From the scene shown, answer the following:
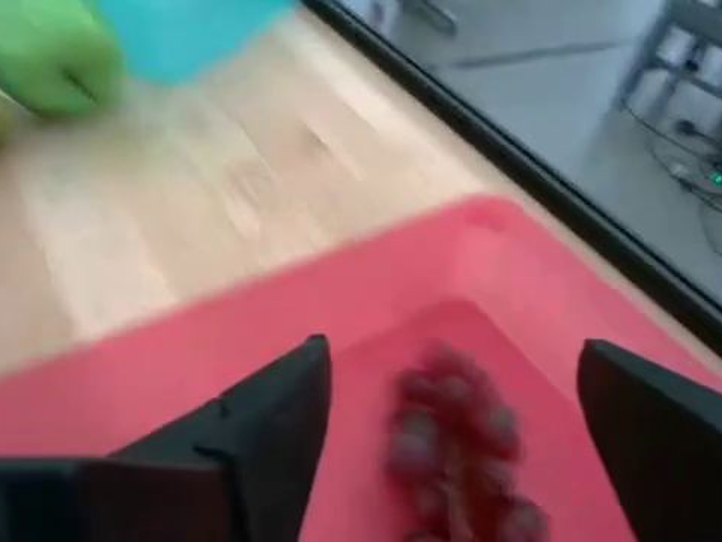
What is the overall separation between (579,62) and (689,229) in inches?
55.46

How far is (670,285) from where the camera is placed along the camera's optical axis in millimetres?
289

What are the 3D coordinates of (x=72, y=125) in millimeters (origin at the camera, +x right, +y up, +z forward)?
(-190, 97, 338)

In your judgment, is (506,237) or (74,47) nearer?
(506,237)

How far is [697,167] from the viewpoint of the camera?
7.035 feet

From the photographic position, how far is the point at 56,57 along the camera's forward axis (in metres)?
0.305

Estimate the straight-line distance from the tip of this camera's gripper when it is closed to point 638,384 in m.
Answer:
0.040

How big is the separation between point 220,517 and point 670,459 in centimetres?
6.4

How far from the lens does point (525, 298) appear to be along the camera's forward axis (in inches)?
9.74

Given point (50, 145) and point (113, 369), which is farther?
point (50, 145)

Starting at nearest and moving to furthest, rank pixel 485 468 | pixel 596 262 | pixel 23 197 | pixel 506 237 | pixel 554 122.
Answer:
1. pixel 485 468
2. pixel 506 237
3. pixel 23 197
4. pixel 596 262
5. pixel 554 122

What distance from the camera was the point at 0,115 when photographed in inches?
11.51

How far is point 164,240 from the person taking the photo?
0.922 feet

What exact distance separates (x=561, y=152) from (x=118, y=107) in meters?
2.055

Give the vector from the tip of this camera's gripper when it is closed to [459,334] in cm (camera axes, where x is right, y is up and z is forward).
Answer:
(3.3, -1.6, 15.2)

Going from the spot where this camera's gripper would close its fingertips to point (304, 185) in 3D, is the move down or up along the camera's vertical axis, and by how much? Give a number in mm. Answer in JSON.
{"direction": "up", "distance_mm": 76}

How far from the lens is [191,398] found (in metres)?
0.207

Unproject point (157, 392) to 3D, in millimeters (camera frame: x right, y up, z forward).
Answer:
(-77, -46, 192)

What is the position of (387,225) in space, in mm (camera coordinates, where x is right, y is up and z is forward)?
(18, 30, 313)

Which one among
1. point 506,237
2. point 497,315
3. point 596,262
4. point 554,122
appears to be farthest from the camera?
point 554,122

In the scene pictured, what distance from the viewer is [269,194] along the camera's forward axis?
1.043 feet

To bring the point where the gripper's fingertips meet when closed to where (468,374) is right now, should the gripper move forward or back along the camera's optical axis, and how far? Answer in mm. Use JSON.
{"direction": "forward", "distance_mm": 115}

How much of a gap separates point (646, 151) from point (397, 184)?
7.637 feet

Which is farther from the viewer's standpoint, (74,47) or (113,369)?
(74,47)

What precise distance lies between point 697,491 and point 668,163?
255.3cm

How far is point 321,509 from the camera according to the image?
0.194 m
